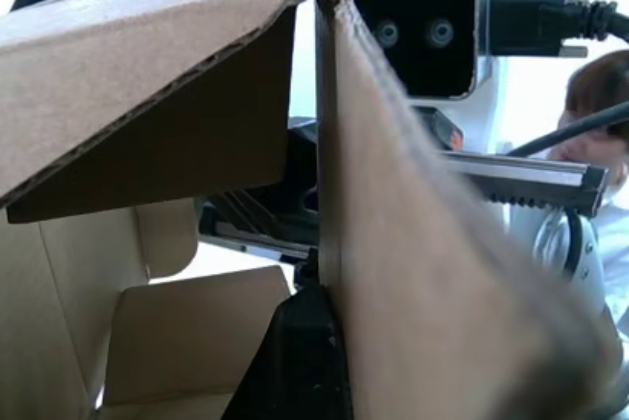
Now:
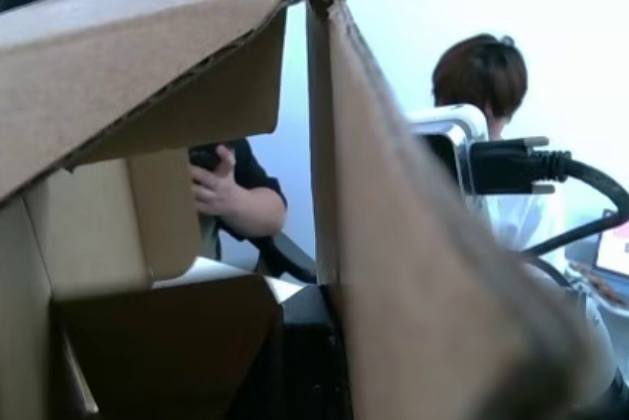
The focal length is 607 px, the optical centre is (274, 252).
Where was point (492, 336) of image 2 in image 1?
on the gripper
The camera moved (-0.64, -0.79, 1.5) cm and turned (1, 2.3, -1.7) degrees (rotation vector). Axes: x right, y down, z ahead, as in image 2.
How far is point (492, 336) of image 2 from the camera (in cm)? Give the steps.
Same point in image 1: it moves with the camera, so can't triangulate
Depth: about 4.5 cm
